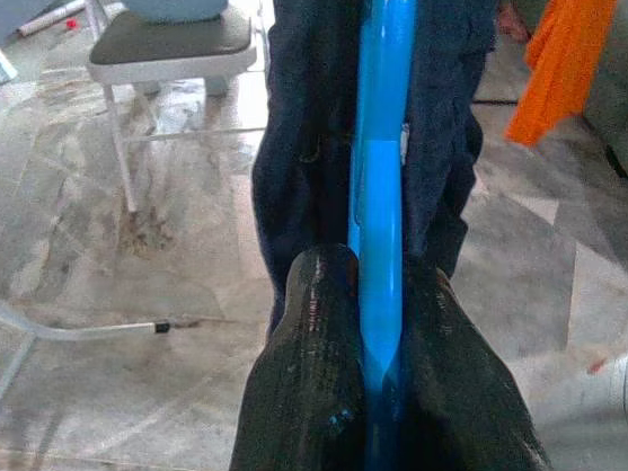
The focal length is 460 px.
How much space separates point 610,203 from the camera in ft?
3.905

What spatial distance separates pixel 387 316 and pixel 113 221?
48.96 inches

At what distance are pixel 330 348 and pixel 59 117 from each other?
1.732 m

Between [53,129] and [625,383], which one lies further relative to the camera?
[53,129]

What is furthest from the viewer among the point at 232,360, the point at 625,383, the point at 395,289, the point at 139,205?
the point at 139,205

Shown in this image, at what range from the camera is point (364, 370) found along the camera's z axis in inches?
2.62

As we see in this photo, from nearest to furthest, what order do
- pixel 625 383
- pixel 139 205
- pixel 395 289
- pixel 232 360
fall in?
1. pixel 395 289
2. pixel 625 383
3. pixel 232 360
4. pixel 139 205

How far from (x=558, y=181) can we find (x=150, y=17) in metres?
1.132

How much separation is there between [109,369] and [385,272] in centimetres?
98.2

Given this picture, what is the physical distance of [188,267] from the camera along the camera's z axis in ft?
3.557

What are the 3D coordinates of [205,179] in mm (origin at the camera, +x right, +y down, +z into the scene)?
(-302, -157, 1304)

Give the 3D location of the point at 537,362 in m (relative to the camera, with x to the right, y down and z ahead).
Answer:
(0.450, 0.255, 0.899)

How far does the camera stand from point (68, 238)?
116.0 cm

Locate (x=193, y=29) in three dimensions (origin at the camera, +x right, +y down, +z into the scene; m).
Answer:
(-0.274, -0.469, 1.059)

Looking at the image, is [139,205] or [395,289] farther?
[139,205]

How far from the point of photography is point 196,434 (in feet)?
2.732

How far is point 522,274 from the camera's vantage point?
102.8 centimetres

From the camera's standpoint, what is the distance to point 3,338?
3.209 feet

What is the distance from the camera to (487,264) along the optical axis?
1.056 metres

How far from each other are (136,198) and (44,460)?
0.656 metres

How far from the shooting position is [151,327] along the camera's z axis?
3.121 ft

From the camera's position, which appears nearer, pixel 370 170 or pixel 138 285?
pixel 370 170

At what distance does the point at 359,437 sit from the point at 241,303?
0.980m
